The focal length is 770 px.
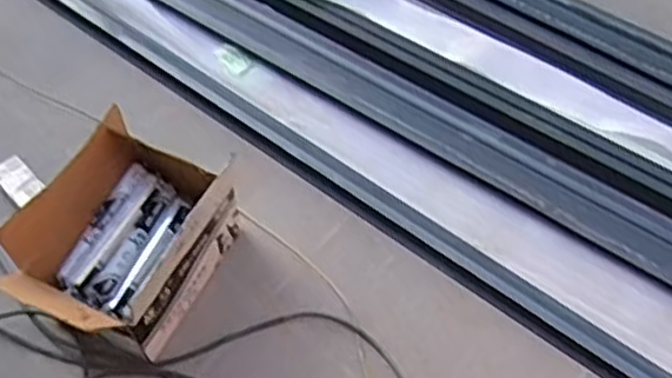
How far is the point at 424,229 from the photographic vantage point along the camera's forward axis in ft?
5.358

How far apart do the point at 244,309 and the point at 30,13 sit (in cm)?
104.9

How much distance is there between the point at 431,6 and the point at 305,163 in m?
0.585

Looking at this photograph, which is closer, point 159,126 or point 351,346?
point 351,346

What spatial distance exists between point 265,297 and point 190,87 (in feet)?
1.972

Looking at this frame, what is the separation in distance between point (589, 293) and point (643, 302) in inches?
4.20

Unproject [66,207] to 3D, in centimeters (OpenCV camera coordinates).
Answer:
(-53.0, 3.7, 150.7)

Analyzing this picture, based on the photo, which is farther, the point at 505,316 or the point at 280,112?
the point at 280,112

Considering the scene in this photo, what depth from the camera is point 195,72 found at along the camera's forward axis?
1.916 meters

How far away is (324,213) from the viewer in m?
1.737

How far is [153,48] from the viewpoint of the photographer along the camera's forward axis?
77.42 inches

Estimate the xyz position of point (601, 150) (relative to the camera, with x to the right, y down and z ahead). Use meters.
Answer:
(0.600, -0.088, 1.727)

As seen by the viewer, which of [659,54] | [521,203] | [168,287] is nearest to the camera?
[168,287]

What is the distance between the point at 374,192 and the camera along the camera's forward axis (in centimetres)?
168.0

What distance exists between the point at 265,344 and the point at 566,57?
3.358 ft

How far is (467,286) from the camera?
160.4 centimetres

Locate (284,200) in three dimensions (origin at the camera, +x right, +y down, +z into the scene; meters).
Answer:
(-0.119, 0.027, 1.759)

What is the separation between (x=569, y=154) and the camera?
172.7 centimetres

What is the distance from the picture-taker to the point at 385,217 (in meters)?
1.675

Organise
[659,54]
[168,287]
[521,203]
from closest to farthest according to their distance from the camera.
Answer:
1. [168,287]
2. [521,203]
3. [659,54]

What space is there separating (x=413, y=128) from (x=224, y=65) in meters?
0.529

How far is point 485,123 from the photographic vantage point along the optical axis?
175.6 cm

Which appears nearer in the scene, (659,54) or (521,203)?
(521,203)
